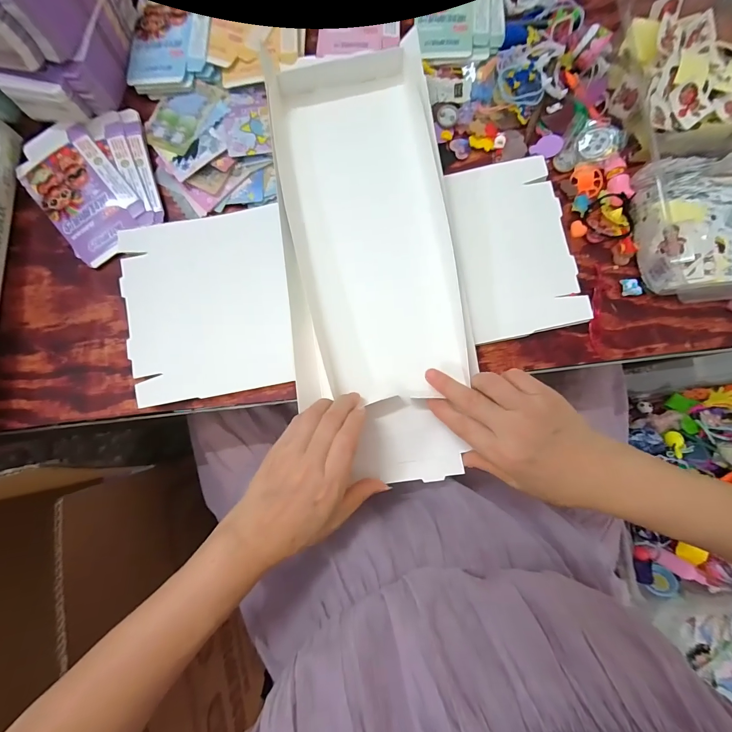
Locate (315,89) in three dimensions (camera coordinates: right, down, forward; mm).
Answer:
(-51, -282, 365)

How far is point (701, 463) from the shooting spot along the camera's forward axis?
1.822 feet

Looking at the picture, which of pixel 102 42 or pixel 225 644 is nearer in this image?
pixel 102 42

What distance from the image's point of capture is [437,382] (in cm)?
32.6

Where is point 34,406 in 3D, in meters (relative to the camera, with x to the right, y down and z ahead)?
(-0.326, 0.039, 0.351)

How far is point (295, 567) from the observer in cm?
38.5

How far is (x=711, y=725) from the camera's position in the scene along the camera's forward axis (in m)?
0.158

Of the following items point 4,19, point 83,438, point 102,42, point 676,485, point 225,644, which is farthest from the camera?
point 83,438

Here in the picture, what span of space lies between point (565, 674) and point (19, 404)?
0.487 meters

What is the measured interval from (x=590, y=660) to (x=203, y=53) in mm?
603

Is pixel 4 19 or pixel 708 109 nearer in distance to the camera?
pixel 4 19

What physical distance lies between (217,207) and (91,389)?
0.738 ft

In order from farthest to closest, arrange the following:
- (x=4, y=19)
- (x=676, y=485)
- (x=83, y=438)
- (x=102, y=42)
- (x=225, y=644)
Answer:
1. (x=83, y=438)
2. (x=225, y=644)
3. (x=102, y=42)
4. (x=4, y=19)
5. (x=676, y=485)

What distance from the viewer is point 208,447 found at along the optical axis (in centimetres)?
43.8

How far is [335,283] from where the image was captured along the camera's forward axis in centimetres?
34.9

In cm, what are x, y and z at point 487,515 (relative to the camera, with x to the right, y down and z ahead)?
(11.5, 14.1, 33.8)

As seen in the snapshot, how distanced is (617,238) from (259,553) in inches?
18.07

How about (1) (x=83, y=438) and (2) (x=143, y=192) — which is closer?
(2) (x=143, y=192)

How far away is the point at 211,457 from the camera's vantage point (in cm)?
43.9

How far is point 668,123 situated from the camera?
14.14 inches

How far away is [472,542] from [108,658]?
0.277m

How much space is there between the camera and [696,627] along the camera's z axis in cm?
58.0

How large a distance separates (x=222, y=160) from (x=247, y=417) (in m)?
0.287
